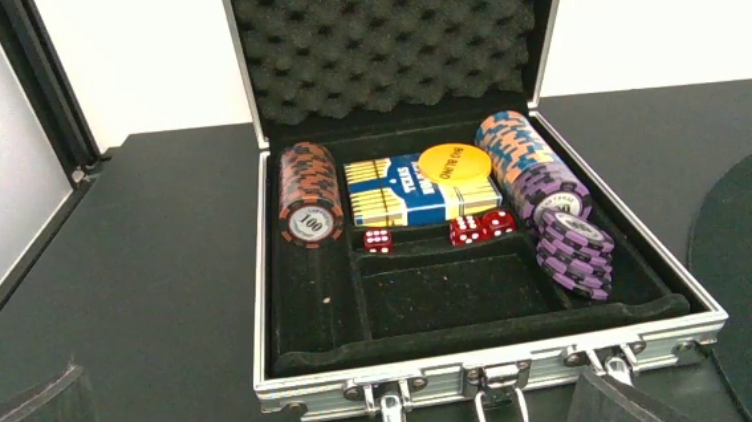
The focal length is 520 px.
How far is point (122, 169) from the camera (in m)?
0.461
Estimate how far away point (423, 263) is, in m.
0.302
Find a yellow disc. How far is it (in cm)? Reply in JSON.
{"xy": [452, 163], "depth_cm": 34.4}
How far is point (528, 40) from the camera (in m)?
0.356
